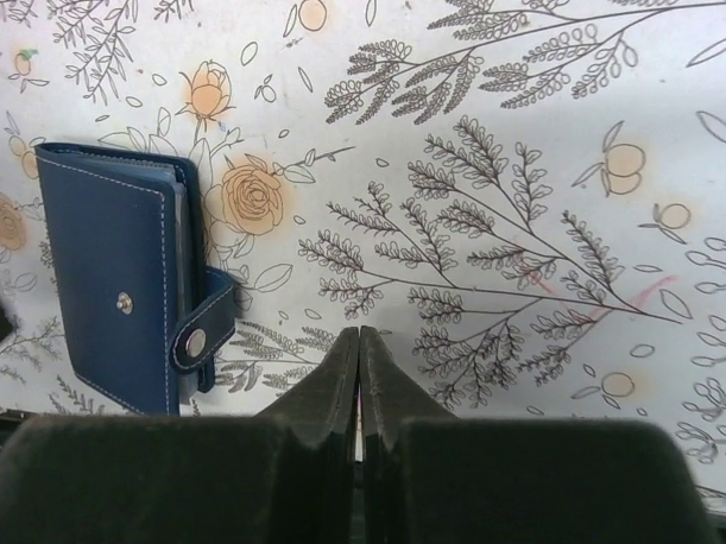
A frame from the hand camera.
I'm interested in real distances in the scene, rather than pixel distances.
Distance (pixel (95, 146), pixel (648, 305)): 8.2 inches
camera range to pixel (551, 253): 5.5 inches
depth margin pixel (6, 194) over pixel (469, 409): 2.1 inches
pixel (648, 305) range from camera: 5.3 inches
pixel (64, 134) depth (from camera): 7.6 inches
